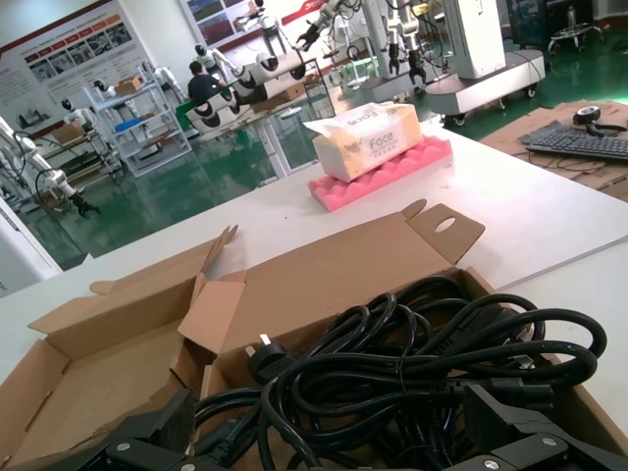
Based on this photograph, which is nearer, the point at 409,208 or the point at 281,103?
the point at 409,208

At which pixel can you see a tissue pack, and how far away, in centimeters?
(365,136), 59.8 centimeters

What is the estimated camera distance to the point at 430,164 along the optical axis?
24.62 inches

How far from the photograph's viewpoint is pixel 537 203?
1.403 feet

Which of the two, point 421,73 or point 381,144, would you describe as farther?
point 421,73

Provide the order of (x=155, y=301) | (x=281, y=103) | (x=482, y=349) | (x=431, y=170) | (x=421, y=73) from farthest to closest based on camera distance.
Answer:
(x=421, y=73) → (x=281, y=103) → (x=431, y=170) → (x=155, y=301) → (x=482, y=349)

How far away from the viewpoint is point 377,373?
24.5 centimetres

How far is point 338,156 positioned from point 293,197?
6.51 inches

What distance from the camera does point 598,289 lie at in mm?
302

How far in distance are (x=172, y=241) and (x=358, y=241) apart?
490 millimetres

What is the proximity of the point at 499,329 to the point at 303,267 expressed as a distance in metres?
0.281

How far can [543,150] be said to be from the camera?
1.253 m

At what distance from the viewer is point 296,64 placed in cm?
187.9

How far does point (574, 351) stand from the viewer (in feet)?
0.645

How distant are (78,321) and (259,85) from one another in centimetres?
154.7

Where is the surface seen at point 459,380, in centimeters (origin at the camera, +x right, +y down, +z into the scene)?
(8.5, 8.5, 22.6)

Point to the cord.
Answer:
[411,369]

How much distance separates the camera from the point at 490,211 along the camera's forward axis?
45.1cm

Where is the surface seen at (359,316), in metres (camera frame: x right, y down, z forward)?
(0.035, 0.063, 0.307)
